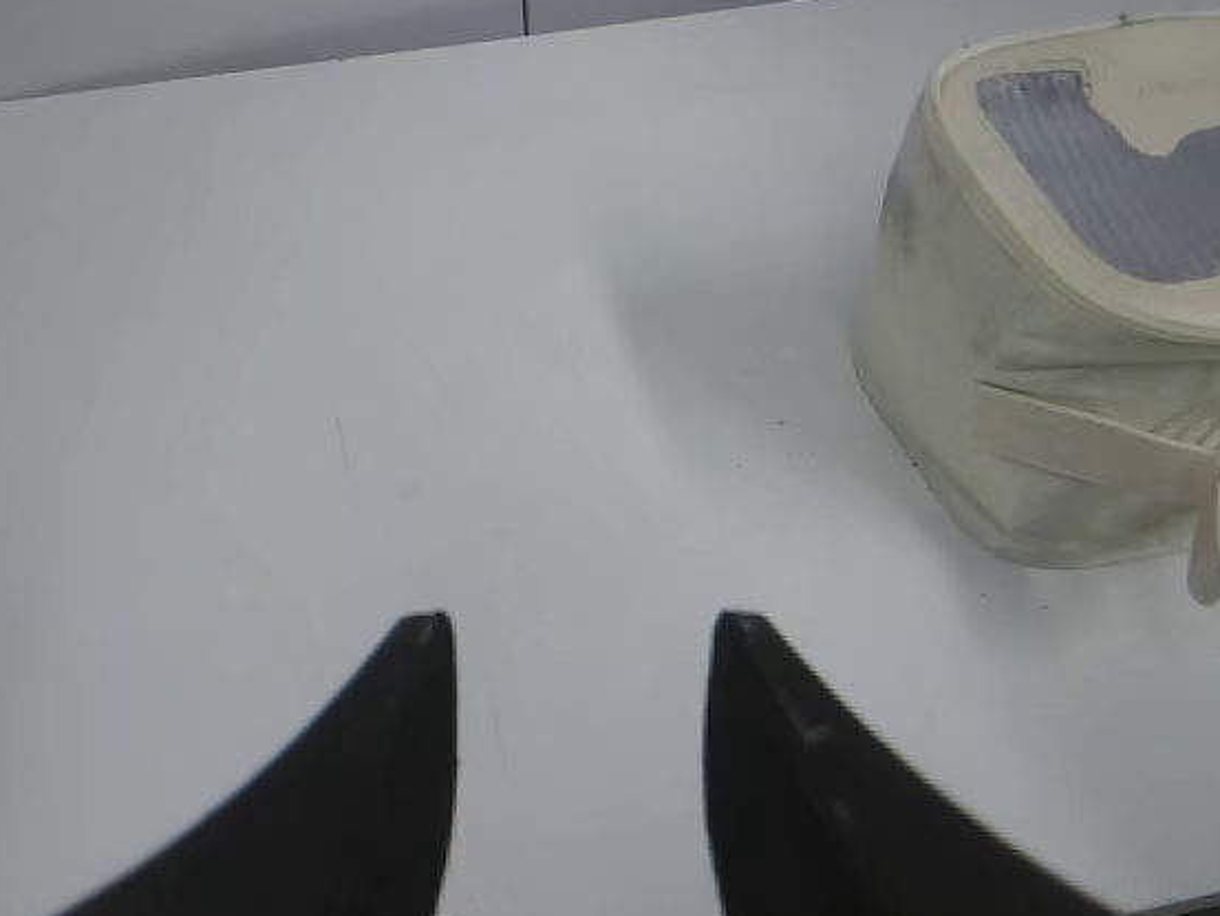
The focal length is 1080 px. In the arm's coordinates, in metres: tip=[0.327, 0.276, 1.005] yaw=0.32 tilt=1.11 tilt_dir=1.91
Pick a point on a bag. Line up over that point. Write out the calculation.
Bag: at (1051, 327)
Where the gripper would land: below the picture
Offset right in the picture ≈ 0.149 m
Offset up in the picture ≈ 0.197 m
Picture right, in the arm's axes = (cos(yaw), sin(yaw)) = (cos(0.32), sin(0.32)) = (0.949, 0.315)
Picture up, in the arm's axes = (-sin(yaw), cos(yaw)) = (-0.315, 0.949)
Move = offset right · picture right + offset up · picture up = 0.149 · (0.949, 0.315) + 0.197 · (-0.315, 0.949) = (0.079, 0.234) m
New position = tip + move = (0.327, 0.276) + (0.079, 0.234) = (0.406, 0.510) m
Distance to move = √(0.079² + 0.234²) = 0.247 m
Lined up before moving (within 0.02 m)? 0.247 ≥ 0.02, so no
